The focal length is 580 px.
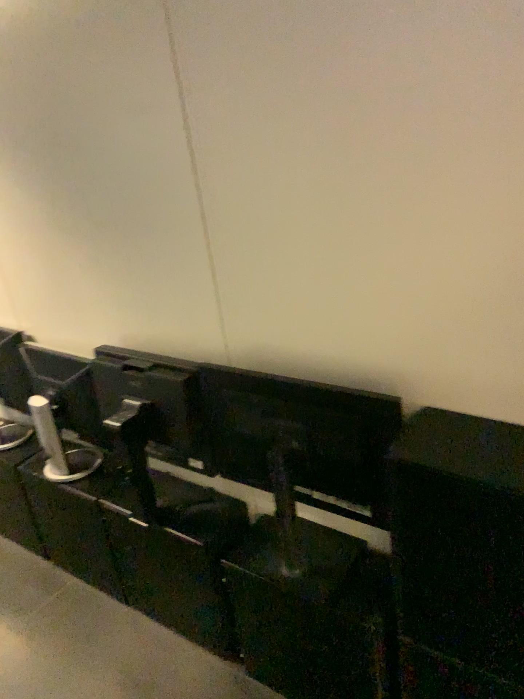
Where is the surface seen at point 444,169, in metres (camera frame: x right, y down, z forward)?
(0.33, -0.31, 1.04)

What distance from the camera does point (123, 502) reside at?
5.98 feet

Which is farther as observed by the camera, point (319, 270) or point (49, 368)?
point (49, 368)

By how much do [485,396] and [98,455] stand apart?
1465 millimetres

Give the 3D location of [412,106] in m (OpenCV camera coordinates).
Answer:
(0.27, -0.42, 1.04)

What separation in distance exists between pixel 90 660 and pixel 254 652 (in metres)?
0.55

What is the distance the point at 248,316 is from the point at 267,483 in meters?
0.43

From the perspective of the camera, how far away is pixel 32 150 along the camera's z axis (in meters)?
1.73

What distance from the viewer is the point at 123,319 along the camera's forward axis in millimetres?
1798

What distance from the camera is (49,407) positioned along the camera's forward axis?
200 centimetres

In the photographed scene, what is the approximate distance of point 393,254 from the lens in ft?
3.84

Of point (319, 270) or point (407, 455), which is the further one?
point (319, 270)

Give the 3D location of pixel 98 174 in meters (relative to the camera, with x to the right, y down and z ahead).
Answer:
(-0.45, -0.46, 1.60)

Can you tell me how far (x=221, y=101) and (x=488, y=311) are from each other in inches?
28.3

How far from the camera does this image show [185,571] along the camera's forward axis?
1.74 m

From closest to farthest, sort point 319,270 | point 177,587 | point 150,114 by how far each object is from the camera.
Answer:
point 319,270, point 150,114, point 177,587

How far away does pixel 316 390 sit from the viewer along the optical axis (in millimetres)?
1389

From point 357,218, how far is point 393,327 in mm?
243

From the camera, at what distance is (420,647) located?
1282 millimetres

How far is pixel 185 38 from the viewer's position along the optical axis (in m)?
1.26

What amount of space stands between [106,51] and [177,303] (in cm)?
65

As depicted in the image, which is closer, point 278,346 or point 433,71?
point 433,71

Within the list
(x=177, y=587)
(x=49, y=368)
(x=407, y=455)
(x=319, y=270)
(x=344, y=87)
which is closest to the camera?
(x=344, y=87)
